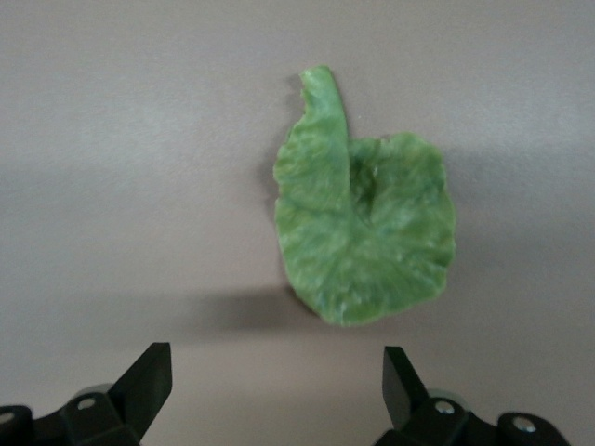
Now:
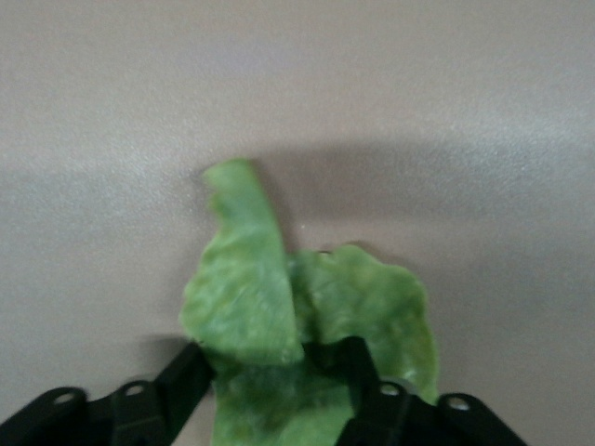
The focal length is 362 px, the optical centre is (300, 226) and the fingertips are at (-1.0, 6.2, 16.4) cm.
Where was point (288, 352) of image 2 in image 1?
[341, 199]
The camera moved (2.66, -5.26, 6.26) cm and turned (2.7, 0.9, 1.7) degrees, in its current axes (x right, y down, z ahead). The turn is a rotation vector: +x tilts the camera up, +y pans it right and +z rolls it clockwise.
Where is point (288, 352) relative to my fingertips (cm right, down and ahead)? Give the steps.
In image 1: (341, 199)
Lens distortion: small
With the camera's turn undone = (341, 199) rotated by (-2.7, -0.9, -1.7) degrees = (335, 215)
Parallax in y = 215 − 352 = -137 px
Pixels from centre = 215 − 226 = -11 px
Depth = (focal length × move down − pixels from centre × move ahead) ÷ parallax = (362 × (-5.26) − (-11) × 6.26) ÷ (-137) = (-1904.12 − (-68.86)) ÷ (-137) = -1835.26 ÷ (-137) = 13.4 cm
Right of the camera = (x − centre x) × depth ÷ focal length = (288 − 300) × 13.4 ÷ 362 = -0.4 cm
Down from the camera = (y − centre y) × depth ÷ focal length = (352 − 226) × 13.4 ÷ 362 = 4.7 cm
Offset = (right, down, depth) − fingertips = (-0.4, 4.7, 13.4) − (-1.0, 6.2, 16.4) = (0.6, -1.5, -3.0) cm
Would closing now pinch that exact spot? no
